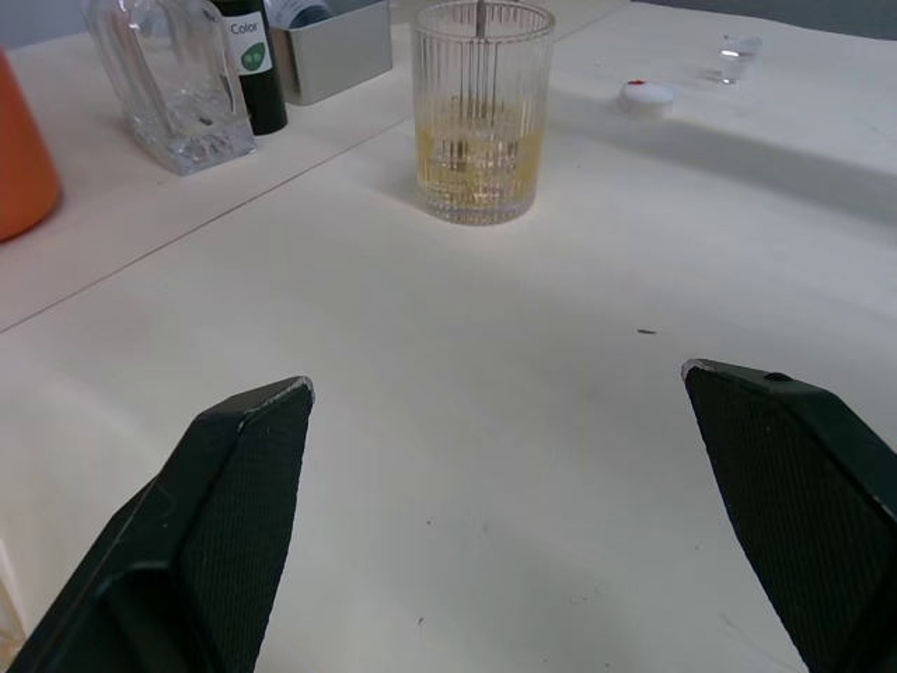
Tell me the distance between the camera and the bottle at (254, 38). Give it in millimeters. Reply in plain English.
Maybe 342 mm.
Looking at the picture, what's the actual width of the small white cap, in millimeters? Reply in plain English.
roughly 37 mm
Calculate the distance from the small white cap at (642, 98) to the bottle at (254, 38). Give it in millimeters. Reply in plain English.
Around 270 mm, point to point.
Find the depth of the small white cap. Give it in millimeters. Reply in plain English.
401 mm from the camera.
